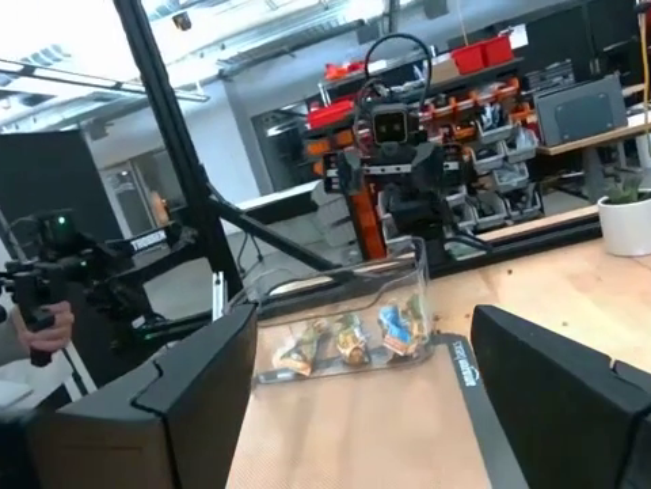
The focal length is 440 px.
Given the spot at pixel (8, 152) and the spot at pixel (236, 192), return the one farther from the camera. the spot at pixel (236, 192)
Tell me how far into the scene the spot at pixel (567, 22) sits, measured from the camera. approx. 4.08 meters
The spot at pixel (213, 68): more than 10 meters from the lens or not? no
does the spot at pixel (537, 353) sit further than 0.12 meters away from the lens no
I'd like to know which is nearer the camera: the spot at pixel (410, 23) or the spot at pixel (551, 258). the spot at pixel (551, 258)
